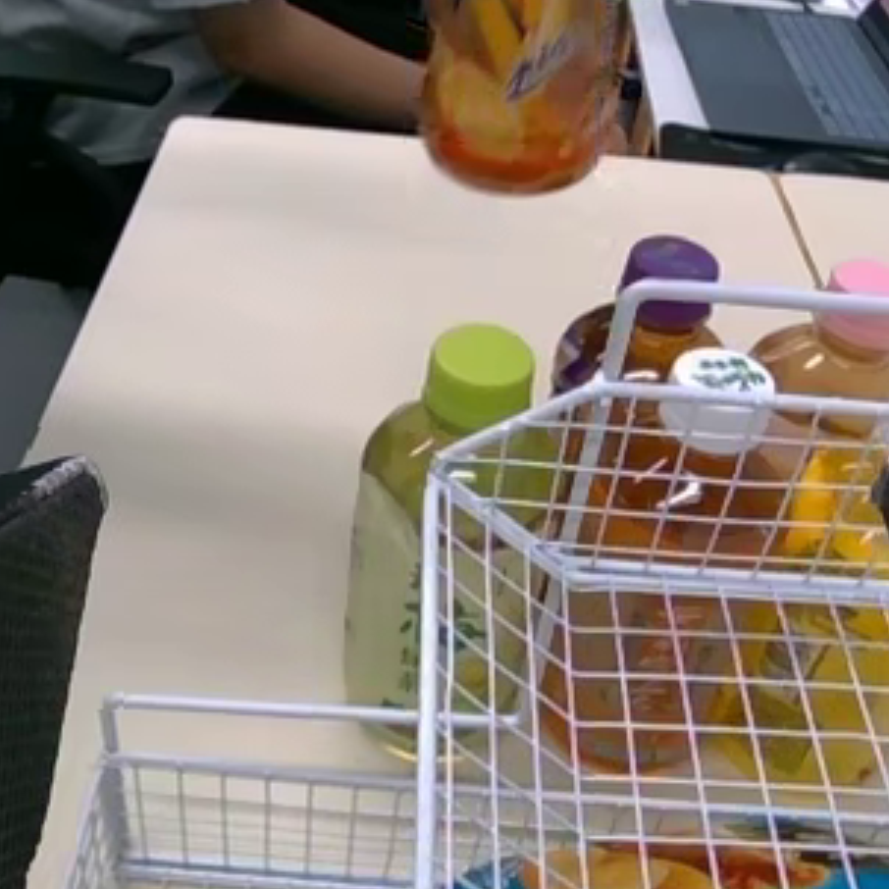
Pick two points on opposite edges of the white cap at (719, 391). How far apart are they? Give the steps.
Real span ≈ 3.1 cm
Edges: (702, 452), (732, 351)
Span in pixels = √((732 − 702)² + (452 − 351)²) = 105 px
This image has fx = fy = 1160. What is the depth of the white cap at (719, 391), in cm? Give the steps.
Distance from the camera = focal length × real span / span in pixels = 1160 × 3.1 / 105 = 34.2 cm
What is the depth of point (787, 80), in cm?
124.1
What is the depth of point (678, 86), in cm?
121.2
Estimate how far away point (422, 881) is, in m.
0.17
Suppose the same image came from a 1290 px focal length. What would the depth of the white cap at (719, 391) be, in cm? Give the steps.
Distance from the camera = focal length × real span / span in pixels = 1290 × 3.1 / 105 = 38.1 cm
